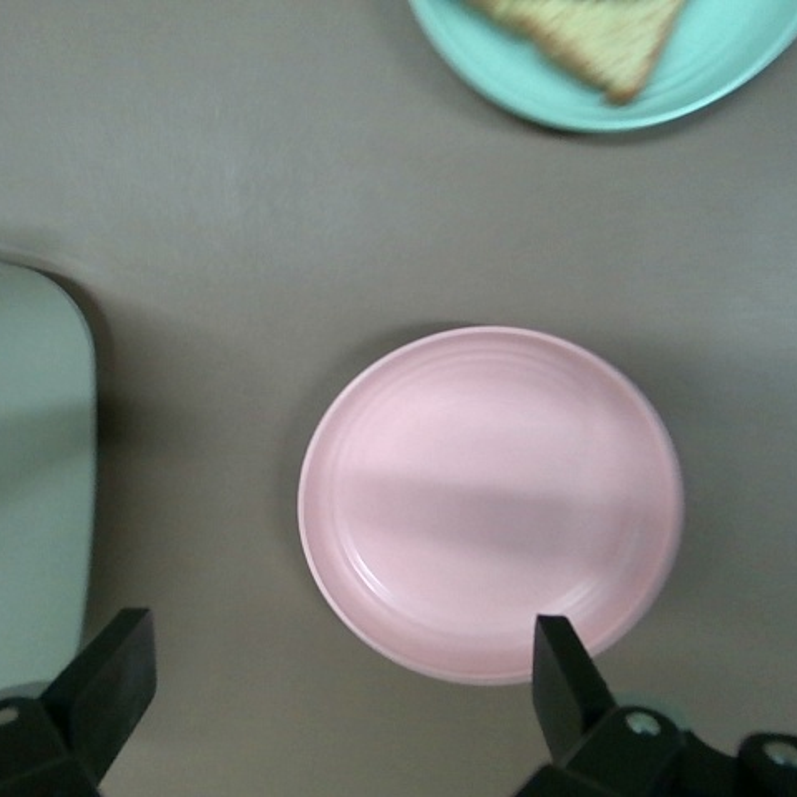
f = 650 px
Input: Should you shift left or right to be lined up with the pink plate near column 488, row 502?
Output: The pink plate? right.
Input: Would moving the gripper 0.31 m in its pointing direction leave it still before the pink plate?
Output: No
